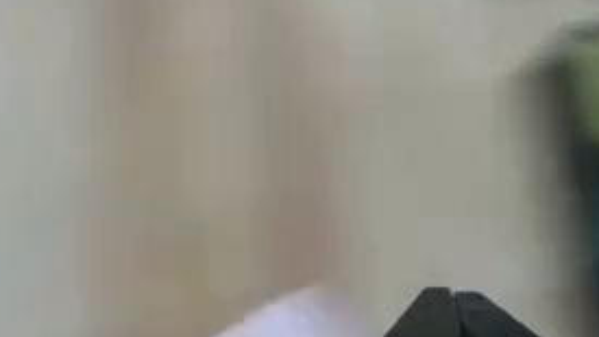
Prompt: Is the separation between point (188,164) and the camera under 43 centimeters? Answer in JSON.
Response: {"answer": true}

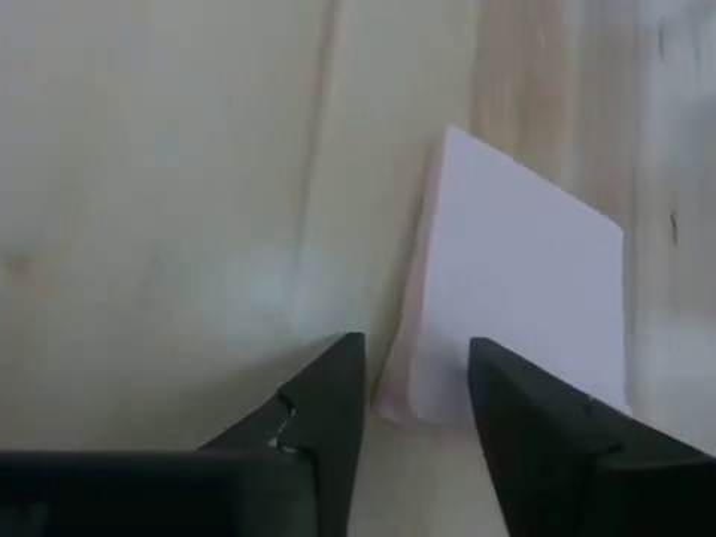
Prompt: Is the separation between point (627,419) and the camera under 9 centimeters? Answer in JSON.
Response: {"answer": true}

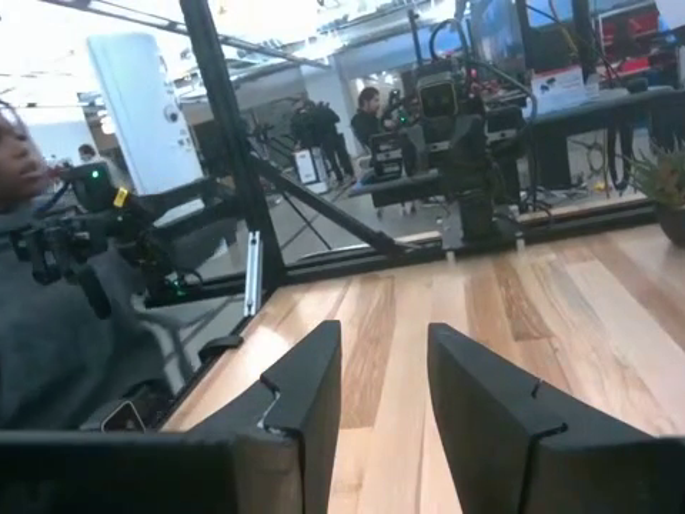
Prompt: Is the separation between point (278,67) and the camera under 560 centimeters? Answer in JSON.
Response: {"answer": true}

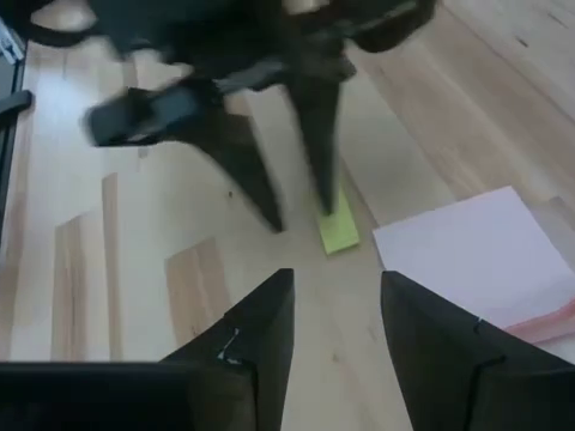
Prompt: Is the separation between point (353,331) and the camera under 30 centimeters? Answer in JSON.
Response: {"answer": true}

